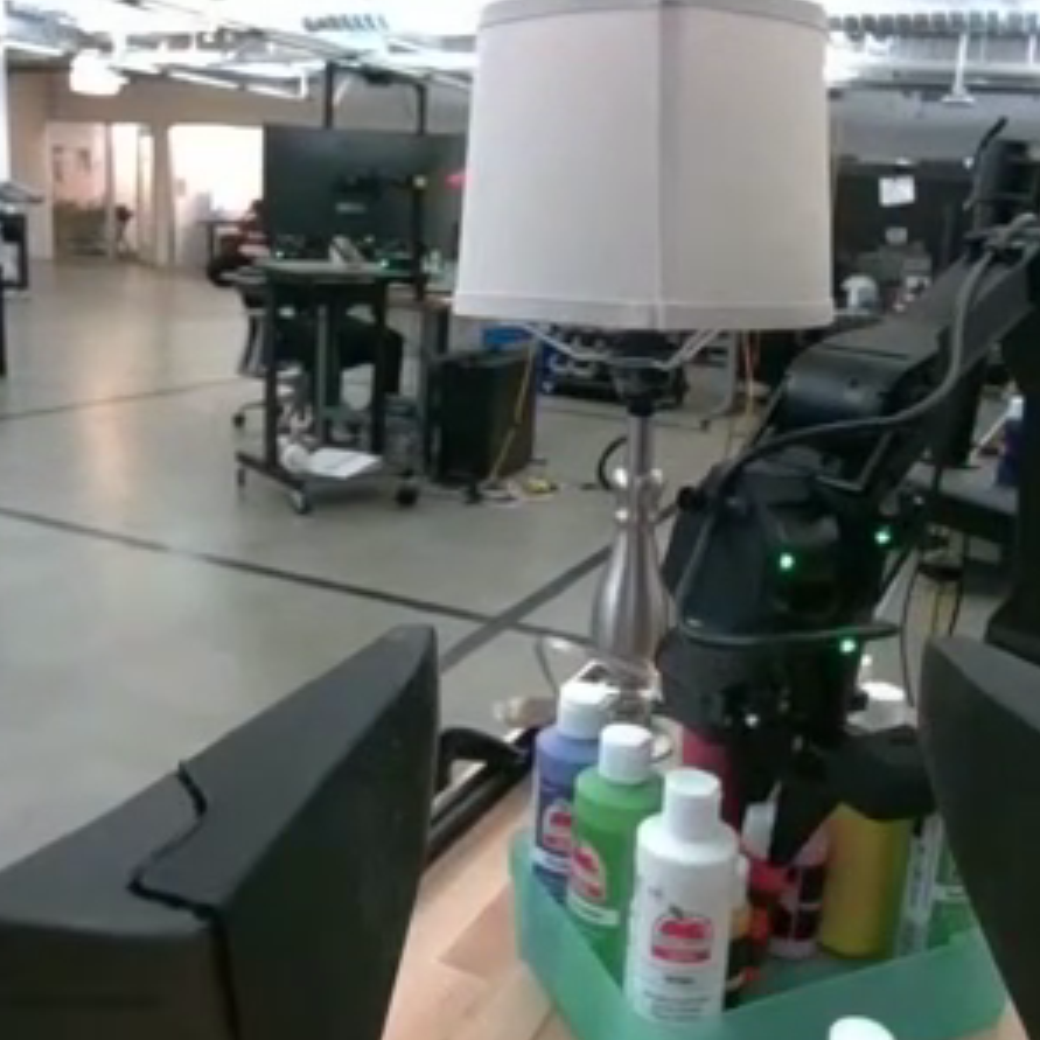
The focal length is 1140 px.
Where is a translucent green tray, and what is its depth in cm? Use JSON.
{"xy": [915, 992], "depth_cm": 53.7}
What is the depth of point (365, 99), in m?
5.451
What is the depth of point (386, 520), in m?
3.492
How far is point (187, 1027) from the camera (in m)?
0.055
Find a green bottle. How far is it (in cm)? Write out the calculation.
Location: (621, 789)
Endpoints: (602, 960), (624, 726)
Size in the image = √((624 − 602)² + (960 − 726)²) = 235 px
True size ≈ 11.7 cm
Distance = focal length × true size / size in the image = 1140 × 11.7 / 235 = 56.8 cm
